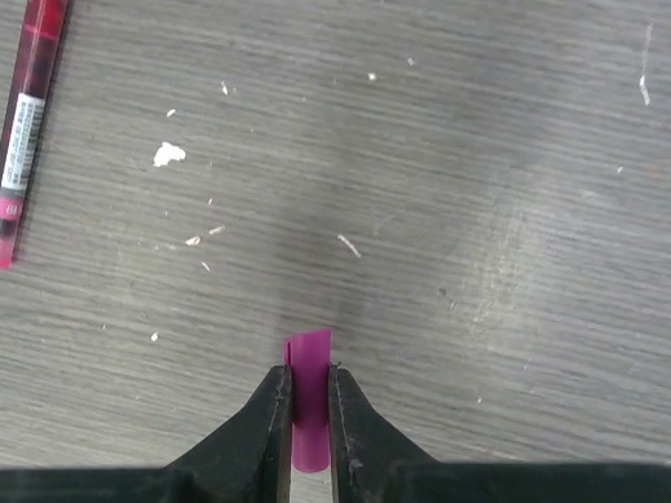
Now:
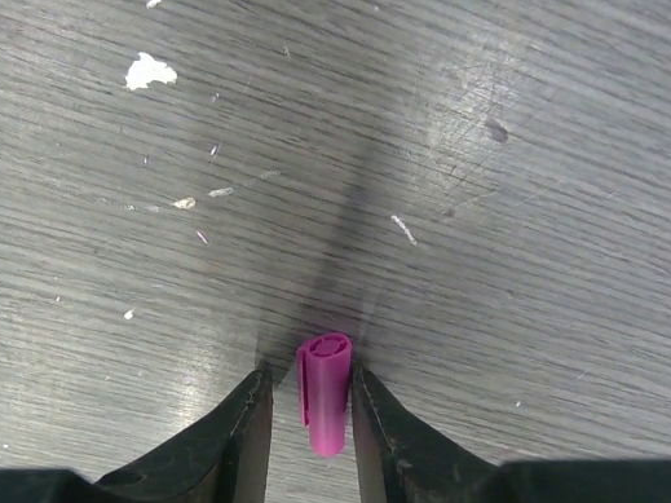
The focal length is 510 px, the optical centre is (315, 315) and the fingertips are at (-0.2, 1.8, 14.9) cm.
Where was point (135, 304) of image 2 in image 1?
[159, 326]
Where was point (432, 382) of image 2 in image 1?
[399, 381]
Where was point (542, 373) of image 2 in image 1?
[491, 365]
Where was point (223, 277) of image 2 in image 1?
[222, 297]
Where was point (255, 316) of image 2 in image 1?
[248, 329]
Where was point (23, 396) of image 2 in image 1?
[72, 420]
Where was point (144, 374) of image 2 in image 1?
[166, 391]
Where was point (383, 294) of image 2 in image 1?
[343, 301]
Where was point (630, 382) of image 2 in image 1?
[572, 369]
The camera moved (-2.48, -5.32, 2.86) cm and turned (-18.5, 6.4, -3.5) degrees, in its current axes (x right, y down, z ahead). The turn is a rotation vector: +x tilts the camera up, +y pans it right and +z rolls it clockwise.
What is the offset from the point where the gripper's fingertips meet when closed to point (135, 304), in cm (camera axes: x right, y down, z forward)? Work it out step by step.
In image 1: (159, 326)
Lens distortion: small
Without the rotation = (159, 326) rotated by (18.5, -6.4, 3.5) degrees = (89, 140)
Parallax in y = 140 - 304 = -164 px
Pixels from centre = 140 - 315 = -175 px
Depth = (focal length * move down - pixels from centre * move ahead) / parallax = (510 * (-5.32) - (-175) * 2.86) / (-164) = (-2713.2 - (-500.5)) / (-164) = -2212.7 / (-164) = 13.5 cm
Right of the camera = (x - centre x) * depth / focal length = (135 - 315) * 13.5 / 510 = -4.8 cm
Down from the camera = (y - centre y) * depth / focal length = (304 - 315) * 13.5 / 510 = -0.3 cm
From the fingertips = (right, down, depth) - fingertips = (-4.8, -0.3, 13.5) - (-0.2, 1.8, 14.9) = (-4.6, -2.1, -1.4) cm
If I closed now, would that point be between the fingertips? no
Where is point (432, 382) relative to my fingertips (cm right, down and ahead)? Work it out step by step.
In image 1: (399, 381)
Lens distortion: small
Without the rotation = (399, 381) rotated by (18.5, -6.4, 3.5) degrees = (342, 218)
Parallax in y = 218 - 382 = -164 px
Pixels from centre = 218 - 315 = -97 px
Depth = (focal length * move down - pixels from centre * move ahead) / parallax = (510 * (-5.32) - (-97) * 2.86) / (-164) = (-2713.2 - (-277.42)) / (-164) = -2435.78 / (-164) = 14.9 cm
Right of the camera = (x - centre x) * depth / focal length = (432 - 315) * 14.9 / 510 = 3.4 cm
Down from the camera = (y - centre y) * depth / focal length = (382 - 315) * 14.9 / 510 = 2.0 cm
From the fingertips = (right, down, depth) - fingertips = (3.4, 2.0, 14.9) - (-0.2, 1.8, 14.9) = (3.6, 0.2, 0.0) cm
If I closed now, would that point be between the fingertips? maybe
